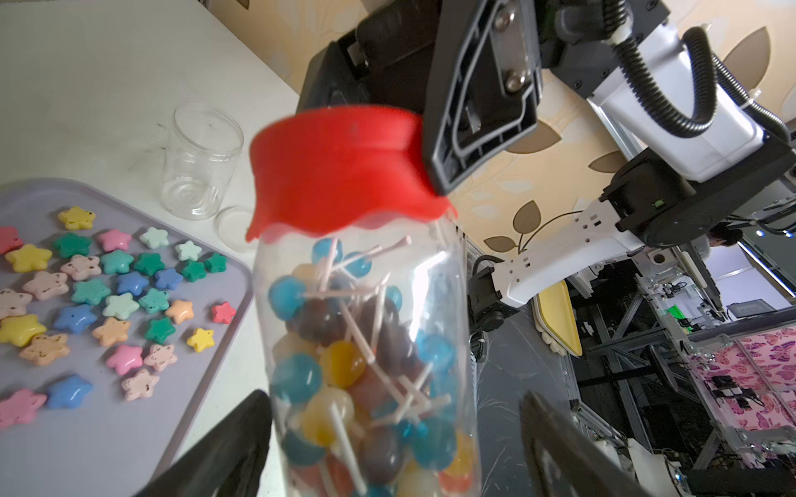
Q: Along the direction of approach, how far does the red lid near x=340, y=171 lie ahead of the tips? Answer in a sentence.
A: The gripper's remaining advance to be level with the red lid near x=340, y=171 is 1.5 cm.
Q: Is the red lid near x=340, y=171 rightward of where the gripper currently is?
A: No.
